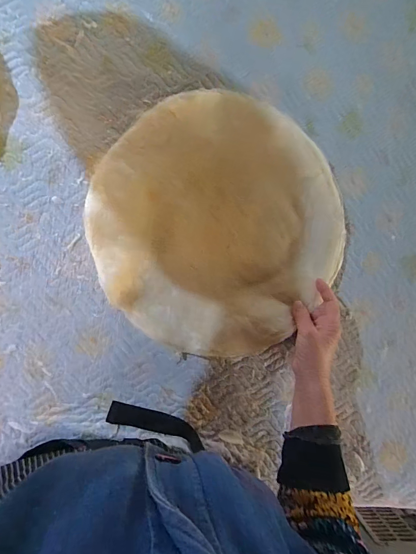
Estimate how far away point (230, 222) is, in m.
0.442
